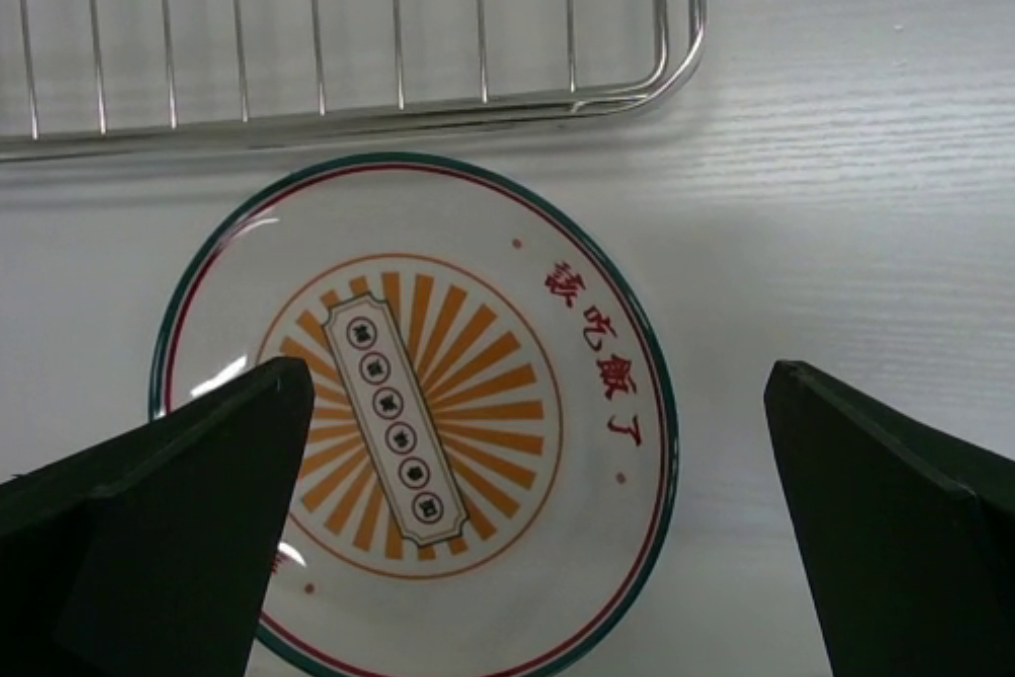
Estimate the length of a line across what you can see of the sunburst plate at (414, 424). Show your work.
Physical size ≈ 19.5 cm
Opposite edges: (306, 170), (546, 673)
Apparent size = √((546 - 306)² + (673 - 170)²) = 557 px
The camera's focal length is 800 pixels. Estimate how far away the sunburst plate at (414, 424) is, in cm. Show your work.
Depth = focal length · physical size / apparent size = 800 · 19.5 / 557 = 28.0 cm
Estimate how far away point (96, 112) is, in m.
0.321
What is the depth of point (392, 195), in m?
0.280
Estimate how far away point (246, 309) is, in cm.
30.0
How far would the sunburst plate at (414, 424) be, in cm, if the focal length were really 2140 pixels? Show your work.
Depth = focal length · physical size / apparent size = 2140 · 19.5 / 557 = 74.9 cm
